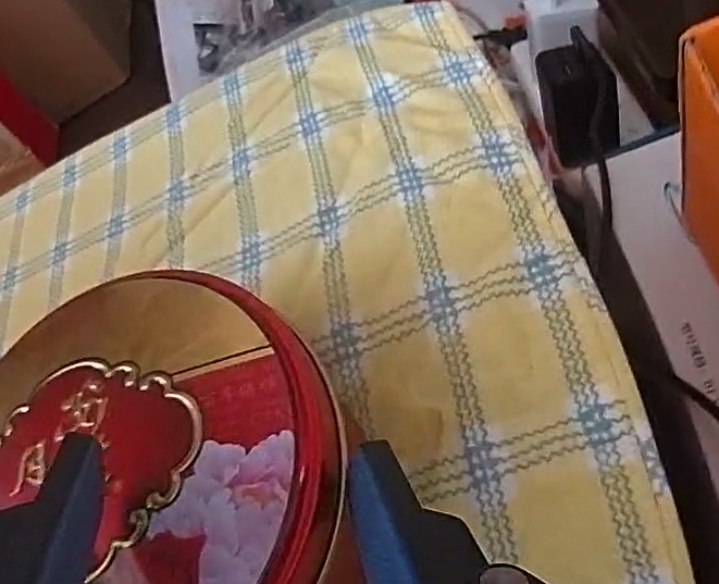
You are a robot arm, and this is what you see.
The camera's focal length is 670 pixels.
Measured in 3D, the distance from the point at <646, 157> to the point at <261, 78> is 0.174 m.
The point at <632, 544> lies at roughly 0.131 m from the camera.
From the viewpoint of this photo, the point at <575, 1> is 0.413 m away.
